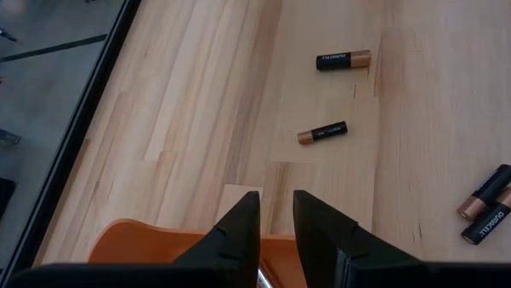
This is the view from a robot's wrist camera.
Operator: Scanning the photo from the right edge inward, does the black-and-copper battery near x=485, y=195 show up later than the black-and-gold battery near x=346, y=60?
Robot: no
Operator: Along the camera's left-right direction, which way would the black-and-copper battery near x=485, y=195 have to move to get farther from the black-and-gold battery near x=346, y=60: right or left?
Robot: right
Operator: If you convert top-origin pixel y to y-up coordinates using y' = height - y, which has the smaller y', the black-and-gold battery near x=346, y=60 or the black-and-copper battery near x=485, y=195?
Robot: the black-and-copper battery
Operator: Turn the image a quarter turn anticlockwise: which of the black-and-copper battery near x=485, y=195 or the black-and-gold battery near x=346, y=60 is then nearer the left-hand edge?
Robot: the black-and-gold battery
